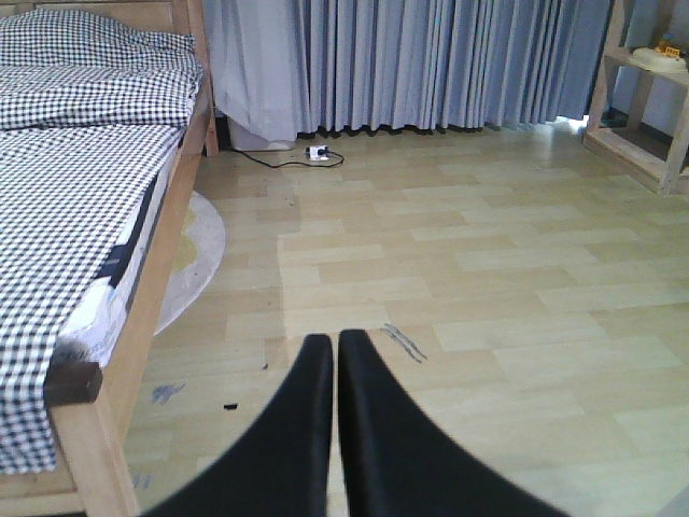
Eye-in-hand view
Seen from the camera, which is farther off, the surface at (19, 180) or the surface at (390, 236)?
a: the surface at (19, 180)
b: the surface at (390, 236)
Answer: b
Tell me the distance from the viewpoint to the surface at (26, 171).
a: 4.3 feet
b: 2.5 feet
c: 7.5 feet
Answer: a
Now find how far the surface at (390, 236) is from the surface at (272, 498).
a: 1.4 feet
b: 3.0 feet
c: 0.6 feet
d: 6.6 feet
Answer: d
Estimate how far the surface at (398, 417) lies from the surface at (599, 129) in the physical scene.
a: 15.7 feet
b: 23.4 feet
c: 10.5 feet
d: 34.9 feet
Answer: c
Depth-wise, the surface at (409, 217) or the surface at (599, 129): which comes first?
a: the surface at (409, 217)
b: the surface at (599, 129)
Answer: a
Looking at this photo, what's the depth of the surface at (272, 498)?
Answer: 0.2 feet
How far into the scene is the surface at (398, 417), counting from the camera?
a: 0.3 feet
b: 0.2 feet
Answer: a
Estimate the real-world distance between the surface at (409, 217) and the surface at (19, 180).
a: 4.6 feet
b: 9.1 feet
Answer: a
